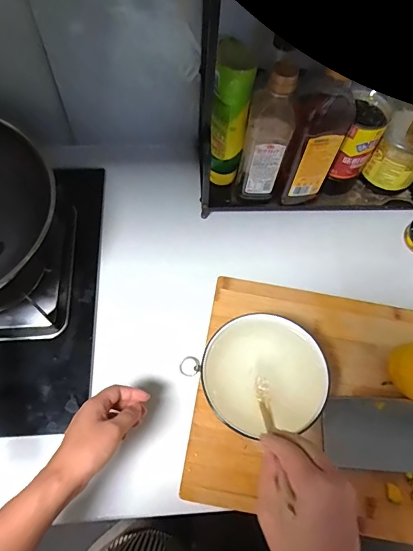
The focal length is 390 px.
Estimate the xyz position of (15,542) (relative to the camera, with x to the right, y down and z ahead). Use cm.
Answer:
(-15.8, 22.1, 32.4)

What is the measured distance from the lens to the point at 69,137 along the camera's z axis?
688 mm

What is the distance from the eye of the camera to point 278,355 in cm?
48.9

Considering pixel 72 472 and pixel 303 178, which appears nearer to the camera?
pixel 72 472

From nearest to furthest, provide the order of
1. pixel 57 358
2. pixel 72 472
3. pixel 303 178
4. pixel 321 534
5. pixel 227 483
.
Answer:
pixel 321 534 → pixel 72 472 → pixel 227 483 → pixel 57 358 → pixel 303 178

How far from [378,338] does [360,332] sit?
0.03 m

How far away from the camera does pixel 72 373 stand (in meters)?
0.54

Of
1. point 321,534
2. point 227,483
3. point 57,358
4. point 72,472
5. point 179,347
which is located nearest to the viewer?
point 321,534

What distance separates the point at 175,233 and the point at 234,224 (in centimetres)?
10.5

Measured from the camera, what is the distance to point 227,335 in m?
0.49

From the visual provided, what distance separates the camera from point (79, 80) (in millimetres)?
659

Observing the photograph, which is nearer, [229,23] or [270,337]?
[270,337]

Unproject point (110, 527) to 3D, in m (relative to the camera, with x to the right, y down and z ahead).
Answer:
(-0.271, 0.707, 1.096)

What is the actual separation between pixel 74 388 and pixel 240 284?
11.02 inches

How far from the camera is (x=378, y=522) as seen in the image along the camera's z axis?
46.9cm

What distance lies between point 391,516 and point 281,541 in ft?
0.88

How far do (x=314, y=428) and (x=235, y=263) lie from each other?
0.999 feet

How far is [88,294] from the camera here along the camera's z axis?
596mm

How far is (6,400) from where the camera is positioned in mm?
508

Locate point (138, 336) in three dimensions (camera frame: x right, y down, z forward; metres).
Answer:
(-0.112, 0.100, 0.645)

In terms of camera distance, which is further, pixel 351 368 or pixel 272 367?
pixel 351 368

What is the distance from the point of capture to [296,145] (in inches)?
21.73

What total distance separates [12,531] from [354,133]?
2.018ft
